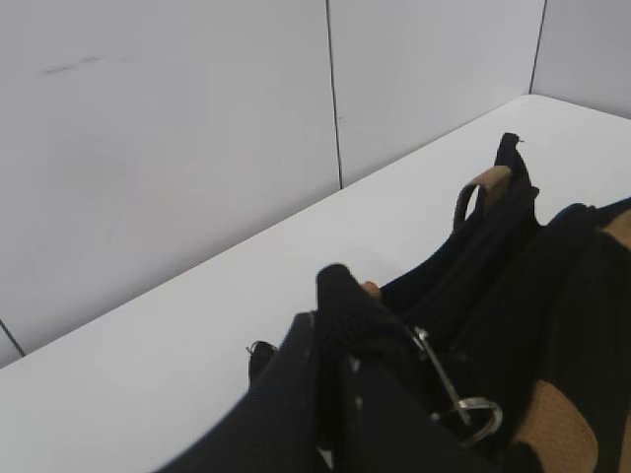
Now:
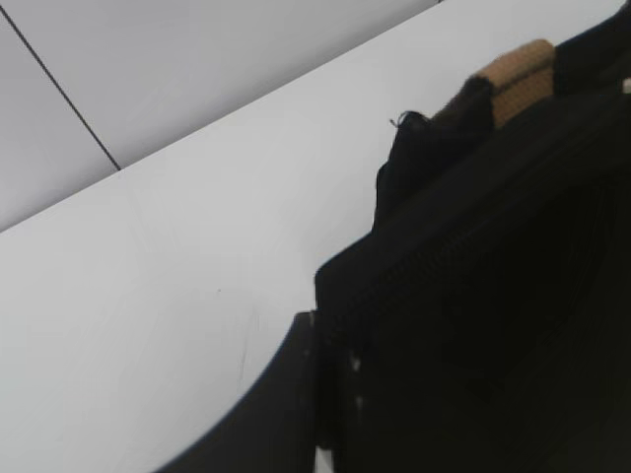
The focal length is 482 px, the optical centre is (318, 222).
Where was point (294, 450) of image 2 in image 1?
on the gripper
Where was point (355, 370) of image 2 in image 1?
on the gripper
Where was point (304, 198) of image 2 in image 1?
[194, 376]
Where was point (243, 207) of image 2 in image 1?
[129, 391]
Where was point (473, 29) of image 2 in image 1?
[348, 210]
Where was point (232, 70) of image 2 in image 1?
[126, 250]
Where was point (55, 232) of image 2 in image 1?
out of view
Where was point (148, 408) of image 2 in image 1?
out of view
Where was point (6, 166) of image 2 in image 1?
out of view
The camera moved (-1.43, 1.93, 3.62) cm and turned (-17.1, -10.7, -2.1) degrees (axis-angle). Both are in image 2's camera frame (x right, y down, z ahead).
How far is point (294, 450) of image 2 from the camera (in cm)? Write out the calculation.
Same point in image 1: it moves with the camera, so can't triangulate
Depth by eye ~ 6.5 cm
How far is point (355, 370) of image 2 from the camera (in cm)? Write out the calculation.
Same point in image 1: it moves with the camera, so can't triangulate
Depth by eye ~ 8.9 cm
